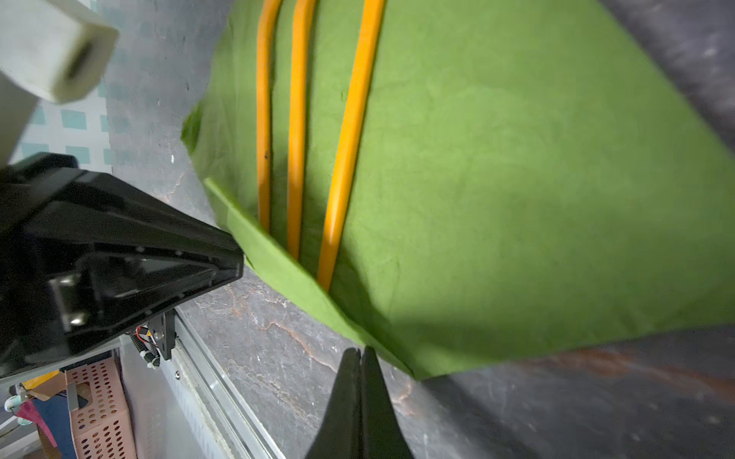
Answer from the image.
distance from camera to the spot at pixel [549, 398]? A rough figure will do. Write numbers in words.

seven centimetres

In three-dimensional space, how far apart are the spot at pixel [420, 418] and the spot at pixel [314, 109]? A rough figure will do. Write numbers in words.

thirteen centimetres

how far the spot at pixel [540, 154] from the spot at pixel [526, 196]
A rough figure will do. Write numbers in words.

one centimetre

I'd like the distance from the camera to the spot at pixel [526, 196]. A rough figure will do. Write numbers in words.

seven centimetres

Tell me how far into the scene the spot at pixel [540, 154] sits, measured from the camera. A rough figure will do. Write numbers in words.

six centimetres

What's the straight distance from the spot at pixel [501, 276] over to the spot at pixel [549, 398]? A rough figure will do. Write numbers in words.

three centimetres

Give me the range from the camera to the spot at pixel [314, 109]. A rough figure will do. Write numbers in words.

eleven centimetres

